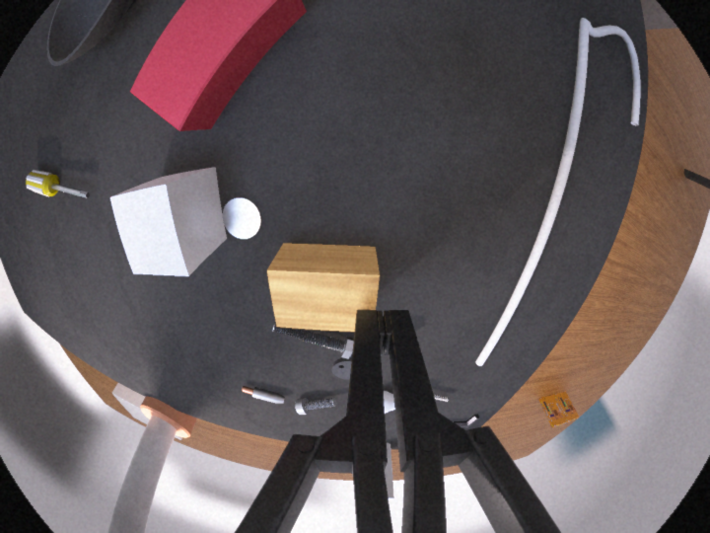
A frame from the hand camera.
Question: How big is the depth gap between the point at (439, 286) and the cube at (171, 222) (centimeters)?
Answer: ~6.1 cm.

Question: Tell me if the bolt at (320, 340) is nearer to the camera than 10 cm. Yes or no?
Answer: No.

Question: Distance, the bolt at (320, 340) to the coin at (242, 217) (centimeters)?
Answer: ~8.5 cm.

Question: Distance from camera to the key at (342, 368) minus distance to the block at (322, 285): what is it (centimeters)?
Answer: ~6.4 cm.

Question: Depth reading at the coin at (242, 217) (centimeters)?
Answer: ~11.6 cm.

